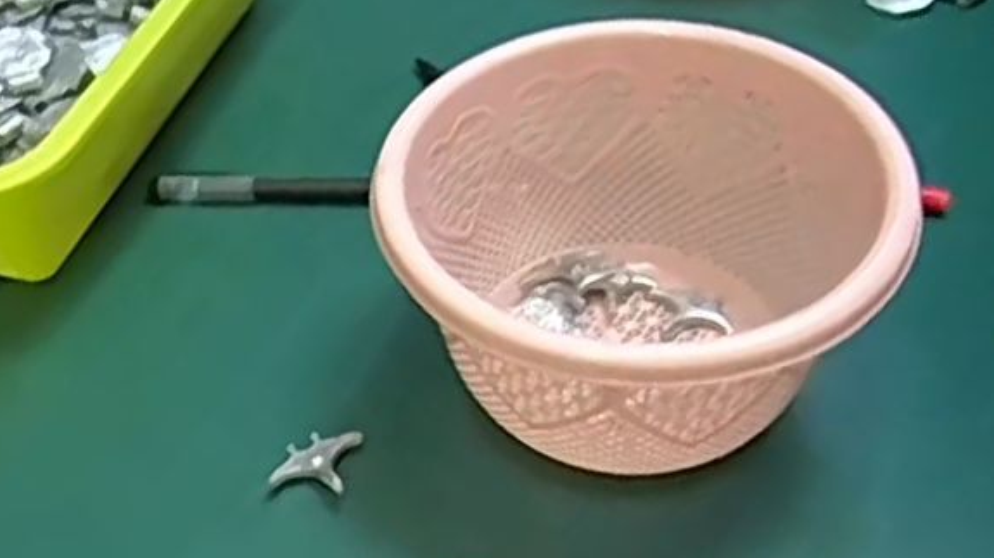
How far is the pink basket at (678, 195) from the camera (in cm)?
36.5
